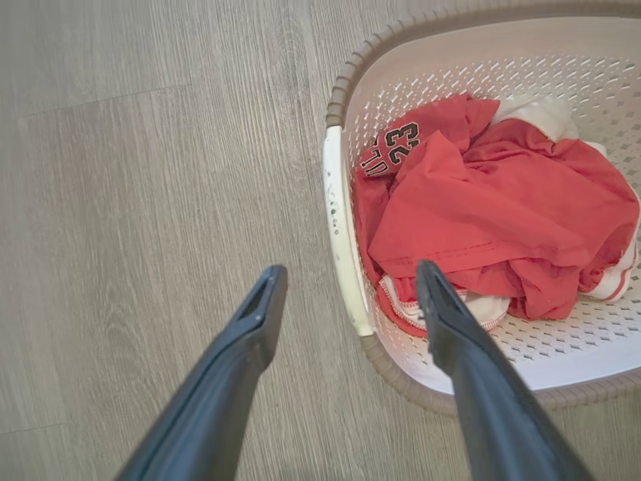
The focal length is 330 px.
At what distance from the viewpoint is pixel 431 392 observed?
0.592 feet

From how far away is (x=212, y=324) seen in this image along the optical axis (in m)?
0.344

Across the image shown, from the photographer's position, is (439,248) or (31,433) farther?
(31,433)

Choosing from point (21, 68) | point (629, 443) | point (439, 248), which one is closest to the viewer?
point (439, 248)

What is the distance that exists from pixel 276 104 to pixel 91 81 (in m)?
0.205

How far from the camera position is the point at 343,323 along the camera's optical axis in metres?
0.339

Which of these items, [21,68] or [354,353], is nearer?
[354,353]

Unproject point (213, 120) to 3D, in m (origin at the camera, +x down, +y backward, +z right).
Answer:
(-0.129, -0.361, -0.114)

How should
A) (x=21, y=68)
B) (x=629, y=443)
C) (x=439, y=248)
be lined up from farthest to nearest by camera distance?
(x=21, y=68), (x=629, y=443), (x=439, y=248)

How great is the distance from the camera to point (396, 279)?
0.282 meters

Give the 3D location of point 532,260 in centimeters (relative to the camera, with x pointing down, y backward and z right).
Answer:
(1.7, -25.5, 17.8)

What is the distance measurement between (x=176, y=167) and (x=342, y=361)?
265 mm

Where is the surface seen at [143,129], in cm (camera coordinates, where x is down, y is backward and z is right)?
(-11.8, -36.5, -18.7)

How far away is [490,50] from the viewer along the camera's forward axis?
22.2cm

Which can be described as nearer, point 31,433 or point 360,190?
point 360,190

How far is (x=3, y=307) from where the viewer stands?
36.3 centimetres

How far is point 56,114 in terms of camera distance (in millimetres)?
375

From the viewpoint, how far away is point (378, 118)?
249mm

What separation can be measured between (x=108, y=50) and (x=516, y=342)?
19.97 inches

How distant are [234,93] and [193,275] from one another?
198 mm

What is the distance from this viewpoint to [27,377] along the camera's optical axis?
1.178 ft

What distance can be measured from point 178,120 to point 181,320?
0.686ft

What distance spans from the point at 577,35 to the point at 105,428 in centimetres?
54.0
